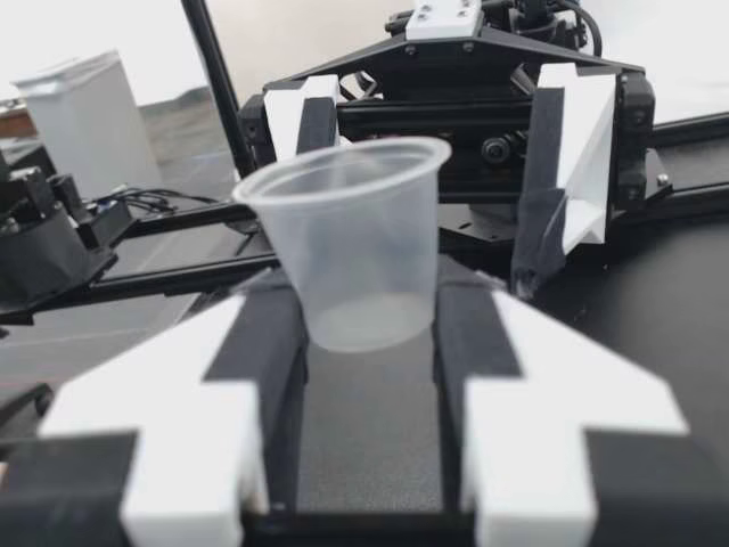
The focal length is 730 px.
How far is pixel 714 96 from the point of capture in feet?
2.54

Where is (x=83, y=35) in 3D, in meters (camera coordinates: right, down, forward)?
(-1.487, -1.330, 3.888)

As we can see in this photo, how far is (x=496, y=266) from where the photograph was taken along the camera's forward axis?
564 millimetres

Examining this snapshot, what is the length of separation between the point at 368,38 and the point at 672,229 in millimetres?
419

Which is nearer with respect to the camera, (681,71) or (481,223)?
(481,223)

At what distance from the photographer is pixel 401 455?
39.0cm

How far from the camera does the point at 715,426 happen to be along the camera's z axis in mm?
351

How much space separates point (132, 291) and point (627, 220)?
47.2cm

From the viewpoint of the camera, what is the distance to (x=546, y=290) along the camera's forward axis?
51.3 centimetres

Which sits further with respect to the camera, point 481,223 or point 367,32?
point 367,32

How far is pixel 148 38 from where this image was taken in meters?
4.01

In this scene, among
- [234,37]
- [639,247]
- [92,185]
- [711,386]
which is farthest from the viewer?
[92,185]

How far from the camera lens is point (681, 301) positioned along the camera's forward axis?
45.6 centimetres

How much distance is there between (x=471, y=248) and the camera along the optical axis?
581 mm

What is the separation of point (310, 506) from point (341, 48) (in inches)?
22.90

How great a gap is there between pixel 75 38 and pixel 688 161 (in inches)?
153.76

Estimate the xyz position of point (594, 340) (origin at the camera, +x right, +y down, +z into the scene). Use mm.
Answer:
(142, 35, 443)

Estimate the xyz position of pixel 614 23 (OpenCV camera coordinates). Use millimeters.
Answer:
(292, -300, 834)

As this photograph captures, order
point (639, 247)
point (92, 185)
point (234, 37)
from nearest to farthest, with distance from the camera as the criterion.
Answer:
1. point (639, 247)
2. point (234, 37)
3. point (92, 185)

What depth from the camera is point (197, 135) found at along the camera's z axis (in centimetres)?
517.1

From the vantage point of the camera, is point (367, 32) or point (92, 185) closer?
point (367, 32)

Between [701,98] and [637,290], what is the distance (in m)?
0.41

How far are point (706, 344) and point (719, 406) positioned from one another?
0.06m
